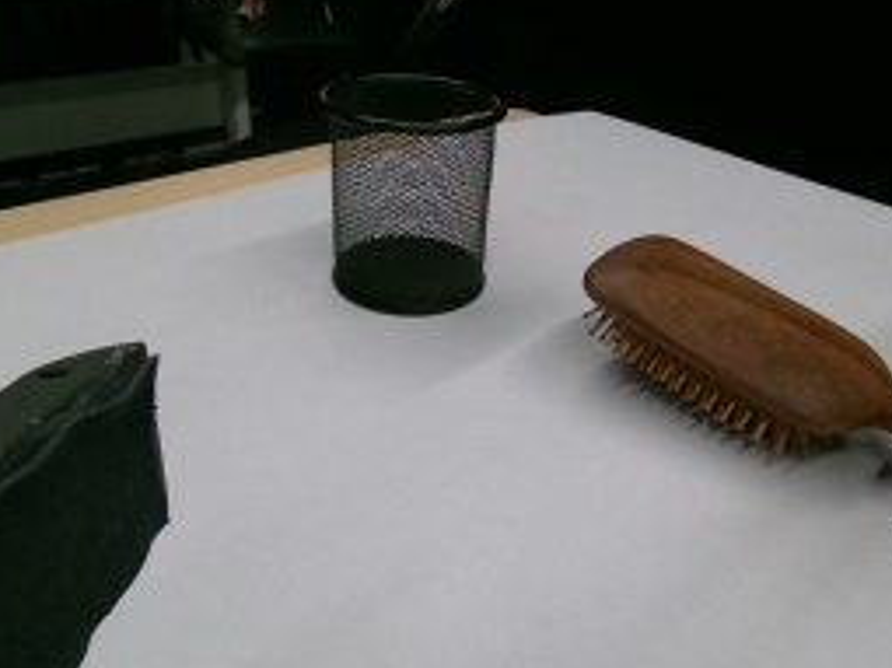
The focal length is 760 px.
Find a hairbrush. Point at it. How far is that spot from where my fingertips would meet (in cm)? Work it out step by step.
Where the fingertips would meet: at (550, 384), depth ≈ 11.2 cm
Hairbrush: at (718, 334), depth ≈ 31.8 cm
Ahead = object depth - fingertip depth = 31.8 - 11.2 = 20.6 cm
Right of the fingertips ≈ 8.9 cm
Down from the fingertips ≈ -1.7 cm
Total distance = sqrt(ahead^2 + right^2 + down^2) = sqrt(20.6^2 + 8.9^2 + (-1.7)^2) = 22.5 cm
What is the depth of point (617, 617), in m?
0.24
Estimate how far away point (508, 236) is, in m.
0.48
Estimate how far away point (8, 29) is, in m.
1.72
